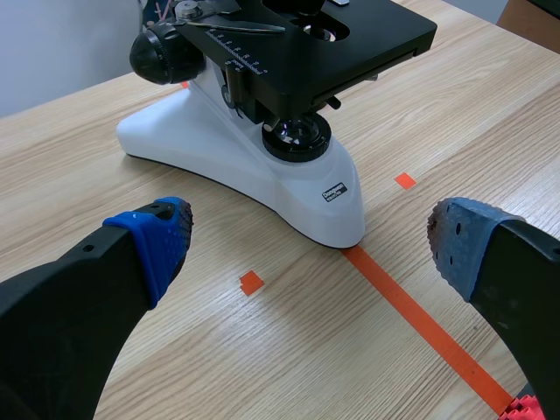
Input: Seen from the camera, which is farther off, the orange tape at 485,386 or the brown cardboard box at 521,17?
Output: the brown cardboard box
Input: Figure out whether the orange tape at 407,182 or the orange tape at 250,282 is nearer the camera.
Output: the orange tape at 250,282
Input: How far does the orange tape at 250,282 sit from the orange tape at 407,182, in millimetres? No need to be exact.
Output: 217mm
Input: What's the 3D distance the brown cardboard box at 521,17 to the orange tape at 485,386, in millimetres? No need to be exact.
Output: 790mm
